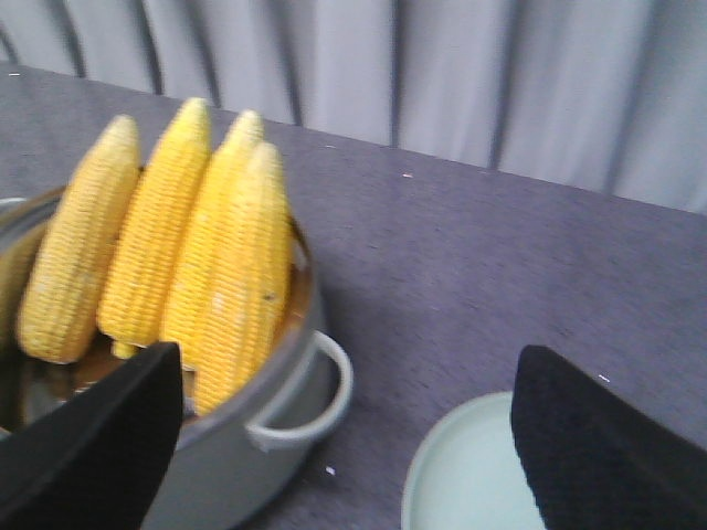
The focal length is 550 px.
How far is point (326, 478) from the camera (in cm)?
39.6
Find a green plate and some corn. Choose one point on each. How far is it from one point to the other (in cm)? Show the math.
Green plate: pixel (465, 485), depth: about 38.5 cm
Corn: pixel (60, 303), depth: about 37.7 cm
Offset across the image: about 30.6 cm
Depth offset = 38.5 - 37.7 = 0.8 cm
Total distance = sqrt(offset across the image^2 + depth offset^2) = sqrt(30.6^2 + 0.8^2) = 30.6 cm
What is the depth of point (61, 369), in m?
0.392
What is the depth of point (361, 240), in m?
0.576
